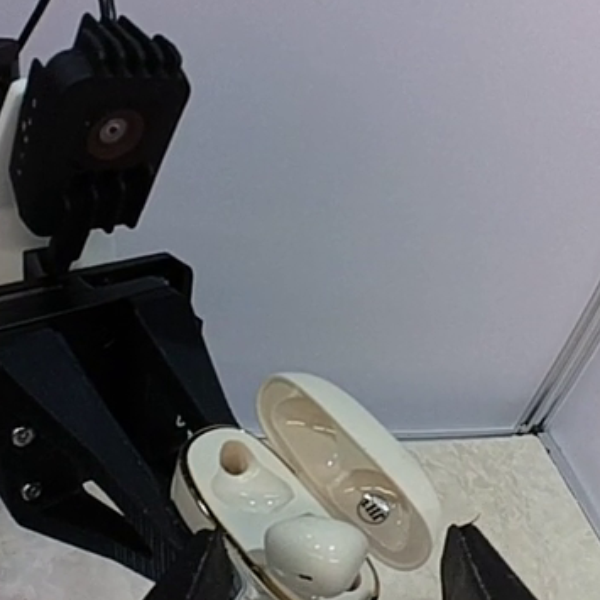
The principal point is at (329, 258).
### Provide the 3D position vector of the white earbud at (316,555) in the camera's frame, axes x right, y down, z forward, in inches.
(-0.1, 2.1, 3.7)

